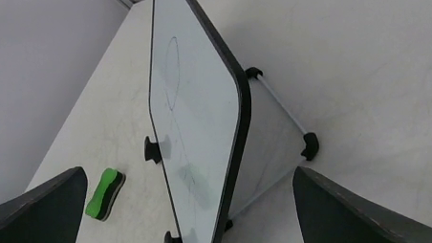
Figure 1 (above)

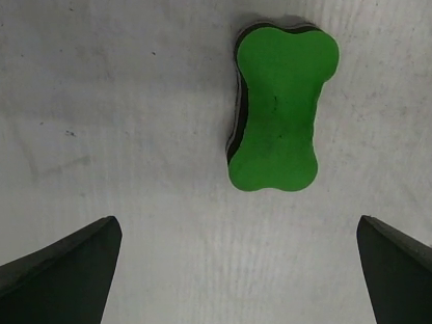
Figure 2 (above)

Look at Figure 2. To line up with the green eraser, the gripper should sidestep right.
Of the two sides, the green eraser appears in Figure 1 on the left.
